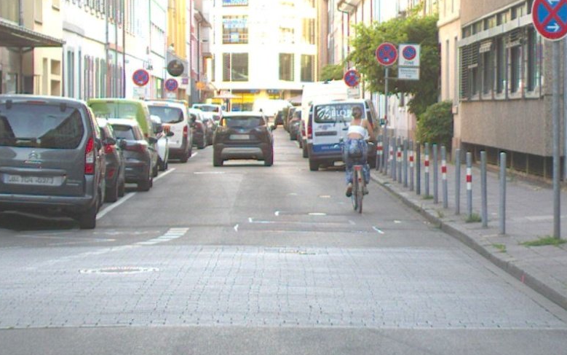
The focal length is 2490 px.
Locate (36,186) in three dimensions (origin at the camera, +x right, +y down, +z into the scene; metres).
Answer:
(-3.32, 0.13, 33.69)

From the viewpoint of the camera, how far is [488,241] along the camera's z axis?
30210mm

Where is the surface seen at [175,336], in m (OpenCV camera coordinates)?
(-0.73, 1.07, 17.03)

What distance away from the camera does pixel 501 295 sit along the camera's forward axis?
21025mm

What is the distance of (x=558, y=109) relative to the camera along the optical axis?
47.9 m

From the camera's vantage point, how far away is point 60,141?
33.8m

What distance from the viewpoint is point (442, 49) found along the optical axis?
217ft

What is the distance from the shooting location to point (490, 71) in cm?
6327

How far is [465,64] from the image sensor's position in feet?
248

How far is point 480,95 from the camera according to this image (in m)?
69.7

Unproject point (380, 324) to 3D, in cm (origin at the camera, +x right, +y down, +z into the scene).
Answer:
(71, 107, 1836)

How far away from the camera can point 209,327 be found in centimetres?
1773
